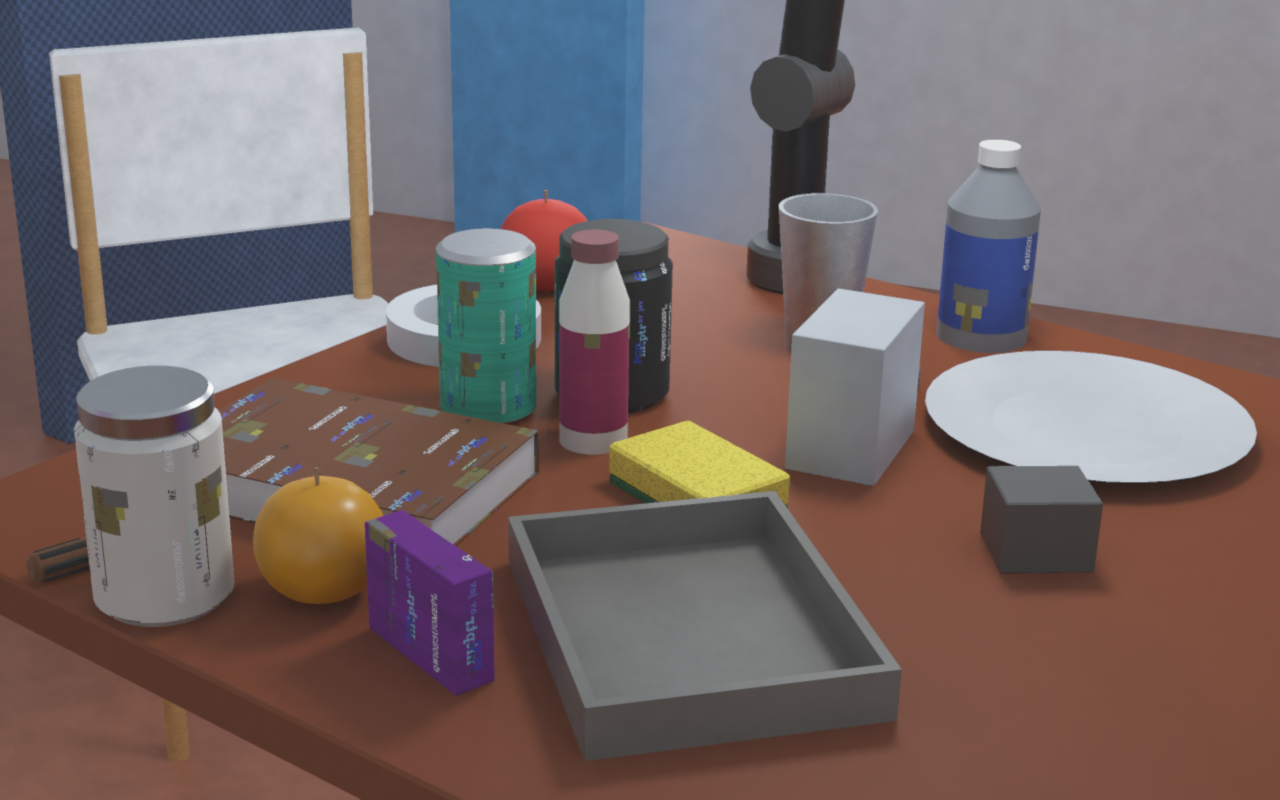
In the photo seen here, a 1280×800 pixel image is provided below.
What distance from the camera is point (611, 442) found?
120.7cm

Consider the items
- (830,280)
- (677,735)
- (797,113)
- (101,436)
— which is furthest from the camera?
(797,113)

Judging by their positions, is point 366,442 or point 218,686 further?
point 366,442

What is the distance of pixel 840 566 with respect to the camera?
3.517 feet

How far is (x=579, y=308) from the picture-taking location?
116.8cm

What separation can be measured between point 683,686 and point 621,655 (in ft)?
0.143

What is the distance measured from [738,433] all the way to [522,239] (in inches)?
7.68

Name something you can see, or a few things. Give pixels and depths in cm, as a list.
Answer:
- jar [154,495]: 95.8 cm
- box [430,601]: 93.4 cm

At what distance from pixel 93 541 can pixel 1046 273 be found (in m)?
3.267

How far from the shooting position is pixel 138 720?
2.487 meters

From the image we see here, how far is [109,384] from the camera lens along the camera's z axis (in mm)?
979

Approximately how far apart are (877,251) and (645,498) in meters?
3.063

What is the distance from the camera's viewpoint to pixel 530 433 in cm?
116.2

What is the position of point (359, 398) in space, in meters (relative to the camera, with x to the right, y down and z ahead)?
(-0.184, -0.001, 1.208)

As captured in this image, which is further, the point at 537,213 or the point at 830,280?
the point at 537,213

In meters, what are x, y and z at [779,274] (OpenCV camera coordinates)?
(0.113, -0.101, 1.483)

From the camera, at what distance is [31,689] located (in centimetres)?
255.2

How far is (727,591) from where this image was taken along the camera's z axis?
103.6 cm
